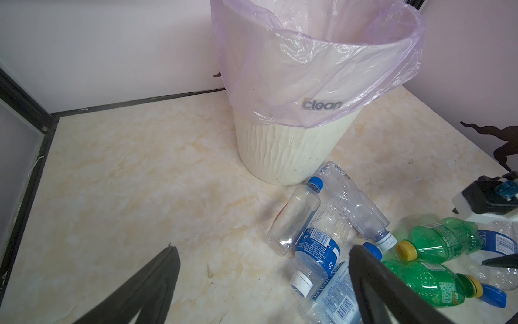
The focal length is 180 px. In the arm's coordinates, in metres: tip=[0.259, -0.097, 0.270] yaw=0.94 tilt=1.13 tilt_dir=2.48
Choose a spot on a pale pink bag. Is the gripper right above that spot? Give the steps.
Pale pink bag: at (323, 70)
Where the gripper would land: (251, 291)
Offset right in the image ≈ 0.061 m
Offset up in the image ≈ 0.149 m
Image right, in the arm's axes = (cos(yaw), sin(yaw)) = (cos(0.94), sin(0.94)) = (0.590, 0.808)
Image up, in the arm's axes = (-sin(yaw), cos(yaw)) = (-0.808, 0.590)
Move = offset right × image right + offset up × image up = 0.061 × (0.590, 0.808) + 0.149 × (-0.808, 0.590) = (-0.084, 0.137) m
Goal = tip + move = (0.259, -0.097) + (-0.084, 0.137) = (0.175, 0.040) m
Length of the move = √((-0.084)² + 0.137²) = 0.161 m
Lined up (within 0.02 m)? 0.161 ≥ 0.02, so no
